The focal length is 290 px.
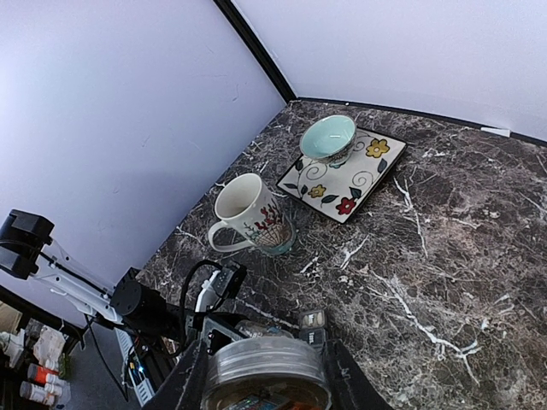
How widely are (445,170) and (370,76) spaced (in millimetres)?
291

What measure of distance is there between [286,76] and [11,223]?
800mm

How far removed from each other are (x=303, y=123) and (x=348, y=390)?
2.439 ft

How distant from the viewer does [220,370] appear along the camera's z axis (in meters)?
0.087

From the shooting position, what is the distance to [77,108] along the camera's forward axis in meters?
0.582

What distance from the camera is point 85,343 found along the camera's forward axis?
0.698 metres

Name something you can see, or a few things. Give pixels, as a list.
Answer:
- round clear lid (267, 363)

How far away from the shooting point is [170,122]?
73.4 cm

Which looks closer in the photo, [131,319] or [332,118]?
[131,319]

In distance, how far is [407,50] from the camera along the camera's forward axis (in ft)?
1.515

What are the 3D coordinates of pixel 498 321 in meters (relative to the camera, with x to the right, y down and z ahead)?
(0.291, 0.145, 0.265)

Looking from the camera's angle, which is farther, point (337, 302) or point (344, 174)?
point (344, 174)

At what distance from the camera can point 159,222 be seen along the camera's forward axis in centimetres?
80.5

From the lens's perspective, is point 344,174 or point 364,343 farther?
point 344,174

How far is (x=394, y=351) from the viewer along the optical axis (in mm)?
325

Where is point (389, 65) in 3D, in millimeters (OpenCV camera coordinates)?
(259, -293, 527)

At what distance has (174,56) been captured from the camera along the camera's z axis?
0.679 metres

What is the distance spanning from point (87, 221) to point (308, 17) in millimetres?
747
